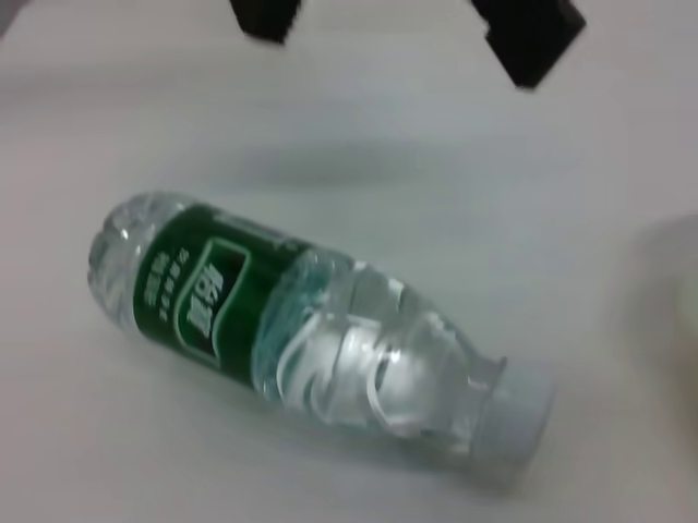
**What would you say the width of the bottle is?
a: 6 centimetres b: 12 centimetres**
a: 6 centimetres

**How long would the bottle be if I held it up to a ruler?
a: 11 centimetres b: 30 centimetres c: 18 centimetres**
c: 18 centimetres

